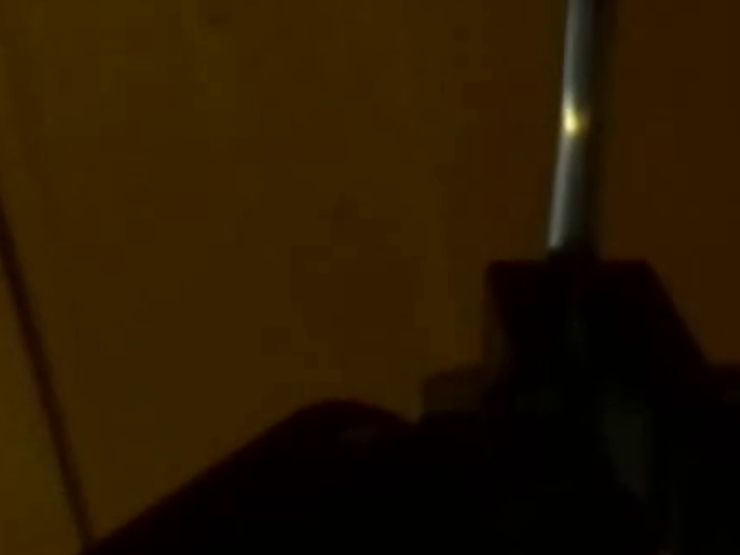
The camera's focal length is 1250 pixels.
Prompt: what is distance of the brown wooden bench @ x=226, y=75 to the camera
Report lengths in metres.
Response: 0.208

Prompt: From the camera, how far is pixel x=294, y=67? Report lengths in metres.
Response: 0.206

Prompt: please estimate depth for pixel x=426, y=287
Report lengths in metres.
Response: 0.221

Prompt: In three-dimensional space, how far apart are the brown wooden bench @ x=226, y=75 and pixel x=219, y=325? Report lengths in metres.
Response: 0.047

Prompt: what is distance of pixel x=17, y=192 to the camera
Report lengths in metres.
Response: 0.221

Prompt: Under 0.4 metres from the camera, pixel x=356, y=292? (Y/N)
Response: Y

